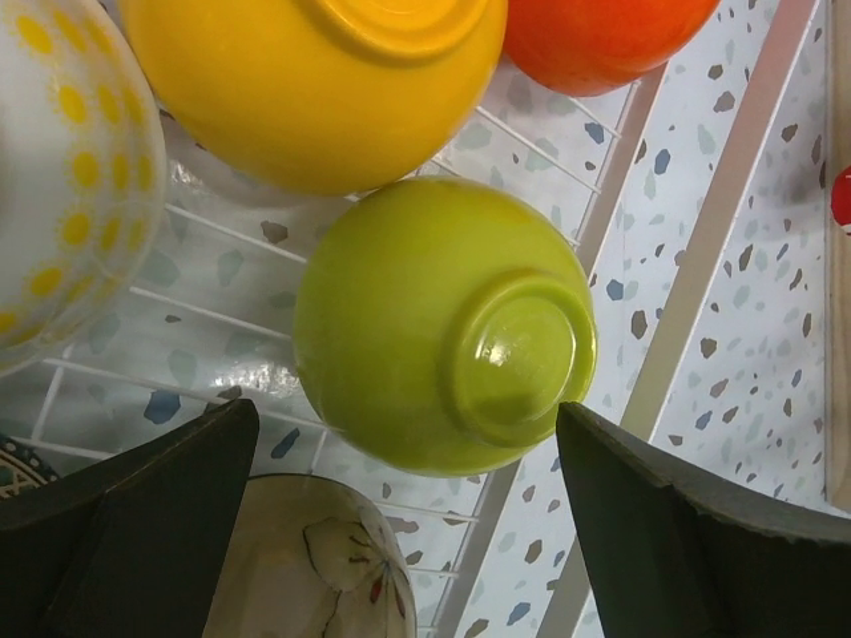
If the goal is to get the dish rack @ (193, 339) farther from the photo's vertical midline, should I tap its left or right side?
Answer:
Right
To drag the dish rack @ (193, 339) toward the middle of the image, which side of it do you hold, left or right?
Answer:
Right
